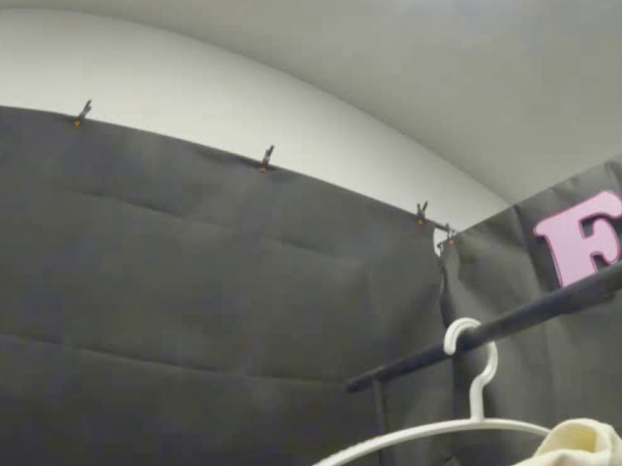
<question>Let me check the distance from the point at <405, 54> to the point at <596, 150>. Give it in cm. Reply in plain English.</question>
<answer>The straight-line distance between the point at <405, 54> and the point at <596, 150> is 149.8 centimeters.</answer>
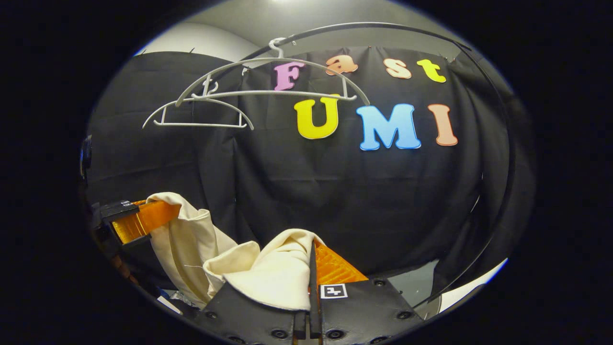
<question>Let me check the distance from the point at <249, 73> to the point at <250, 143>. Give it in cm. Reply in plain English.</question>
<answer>The straight-line distance between the point at <249, 73> and the point at <250, 143> is 83.9 centimeters.</answer>
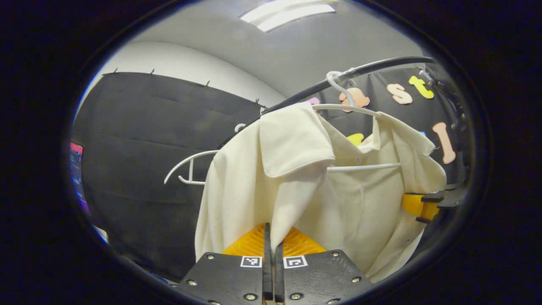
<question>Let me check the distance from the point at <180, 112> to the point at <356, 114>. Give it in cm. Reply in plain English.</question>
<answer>The straight-line distance between the point at <180, 112> and the point at <356, 114> is 127.0 centimeters.</answer>
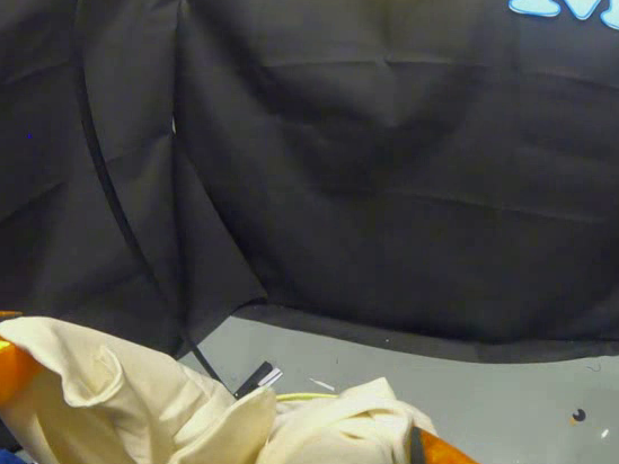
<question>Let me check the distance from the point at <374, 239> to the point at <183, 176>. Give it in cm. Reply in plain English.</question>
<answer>The straight-line distance between the point at <374, 239> and the point at <183, 176> is 50.2 centimeters.</answer>
